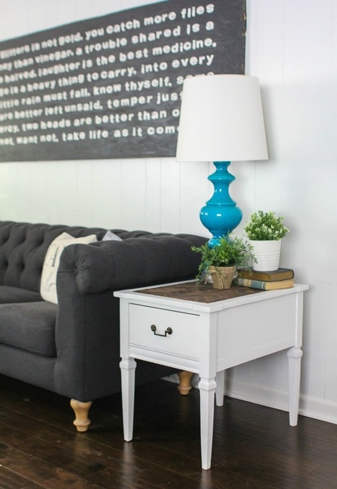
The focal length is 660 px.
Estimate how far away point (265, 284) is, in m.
2.547
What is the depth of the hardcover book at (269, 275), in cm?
257.0
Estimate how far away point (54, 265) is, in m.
3.197
